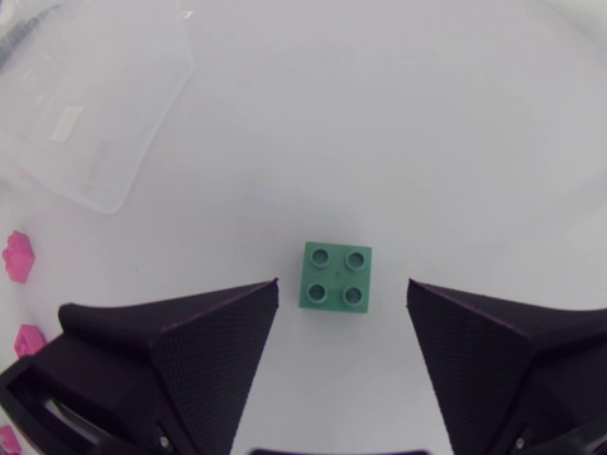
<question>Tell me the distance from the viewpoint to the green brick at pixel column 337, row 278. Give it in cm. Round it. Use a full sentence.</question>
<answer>The depth of the green brick at pixel column 337, row 278 is 13cm.</answer>
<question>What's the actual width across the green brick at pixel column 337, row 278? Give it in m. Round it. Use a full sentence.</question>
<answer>The green brick at pixel column 337, row 278 measures 0.03m across.</answer>
